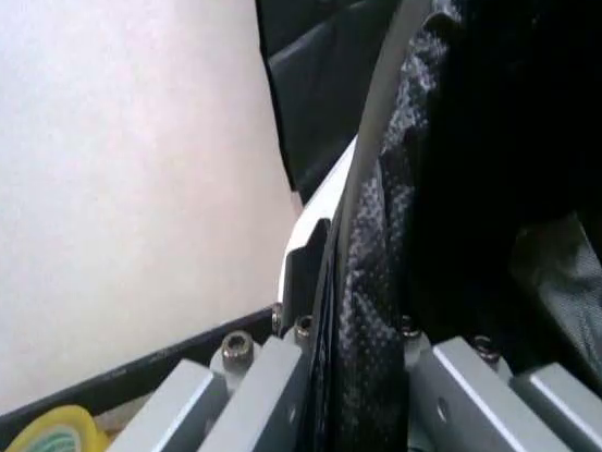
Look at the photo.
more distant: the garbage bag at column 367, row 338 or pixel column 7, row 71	pixel column 7, row 71
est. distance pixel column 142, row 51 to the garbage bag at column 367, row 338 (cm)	33
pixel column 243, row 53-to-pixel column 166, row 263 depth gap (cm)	8
